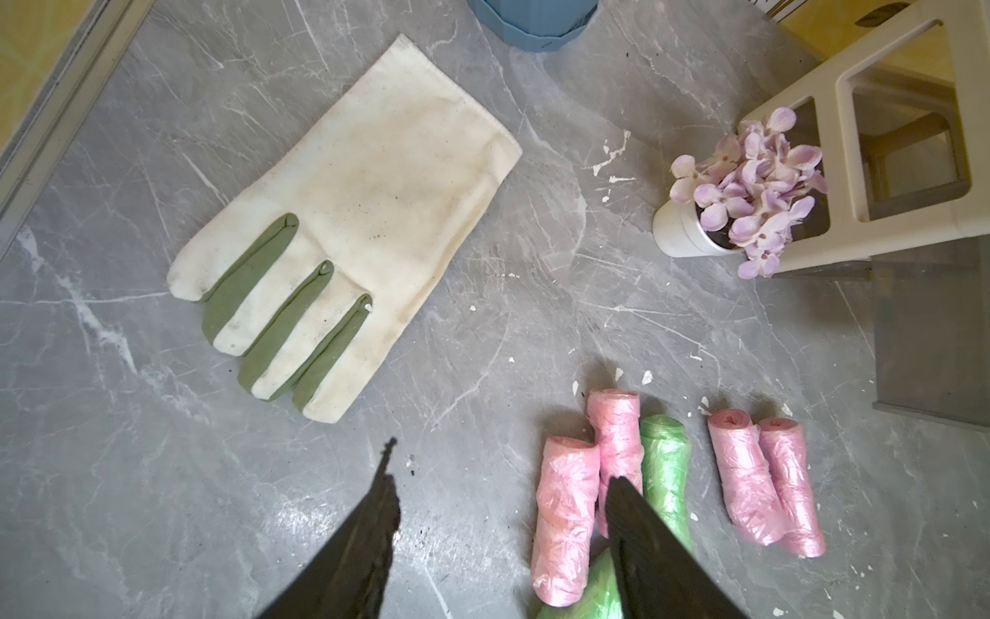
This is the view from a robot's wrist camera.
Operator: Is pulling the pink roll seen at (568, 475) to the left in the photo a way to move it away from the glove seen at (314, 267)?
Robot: no
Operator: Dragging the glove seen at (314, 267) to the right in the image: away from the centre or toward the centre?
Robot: toward the centre
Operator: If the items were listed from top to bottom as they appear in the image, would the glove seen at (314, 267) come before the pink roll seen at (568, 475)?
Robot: yes
